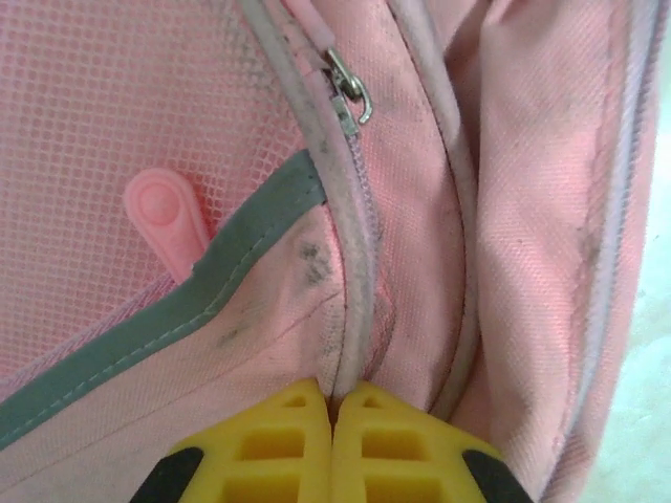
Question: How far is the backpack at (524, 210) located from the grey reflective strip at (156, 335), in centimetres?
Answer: Roughly 8.7 centimetres

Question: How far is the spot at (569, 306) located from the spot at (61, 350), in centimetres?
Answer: Roughly 11.9 centimetres

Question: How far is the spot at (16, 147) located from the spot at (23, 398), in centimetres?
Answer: Roughly 6.5 centimetres

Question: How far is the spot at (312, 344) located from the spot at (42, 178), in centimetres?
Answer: Roughly 7.2 centimetres

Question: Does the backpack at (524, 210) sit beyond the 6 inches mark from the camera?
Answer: No

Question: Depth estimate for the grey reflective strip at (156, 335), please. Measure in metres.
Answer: Roughly 0.102 metres

